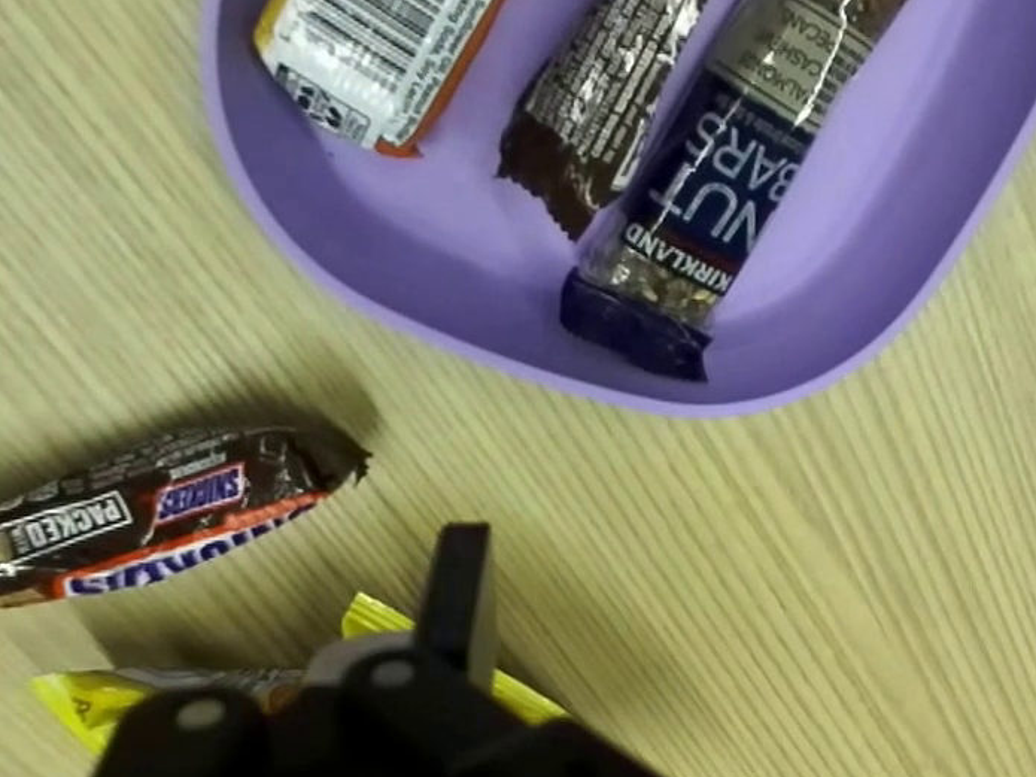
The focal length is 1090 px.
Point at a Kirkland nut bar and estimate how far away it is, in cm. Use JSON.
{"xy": [713, 182], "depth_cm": 25.7}
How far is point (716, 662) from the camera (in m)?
0.357
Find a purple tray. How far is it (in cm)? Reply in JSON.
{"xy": [455, 266], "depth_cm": 27.9}
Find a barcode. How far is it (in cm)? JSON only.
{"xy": [394, 26], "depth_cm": 22.9}
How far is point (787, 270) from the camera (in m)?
0.295
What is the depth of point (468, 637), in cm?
12.4
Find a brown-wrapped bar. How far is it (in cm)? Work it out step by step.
Location: (616, 63)
Endpoints: (573, 31), (667, 78)
Size in the image = √((667 - 573)² + (78 - 31)²) = 105 px
Real size ≈ 2.3 cm
Distance = focal length · real size / size in the image = 1090 · 2.3 / 105 = 23.9 cm
